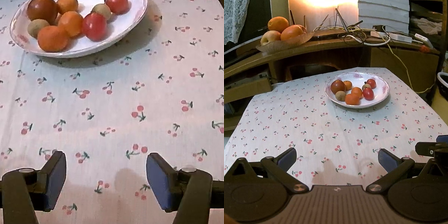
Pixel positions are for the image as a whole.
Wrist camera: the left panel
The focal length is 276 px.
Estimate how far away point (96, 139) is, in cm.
24.0
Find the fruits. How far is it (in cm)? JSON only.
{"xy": [74, 18], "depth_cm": 32.1}
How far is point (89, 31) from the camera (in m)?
0.314
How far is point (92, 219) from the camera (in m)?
0.193
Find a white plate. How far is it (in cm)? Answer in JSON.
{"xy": [135, 16], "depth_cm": 32.3}
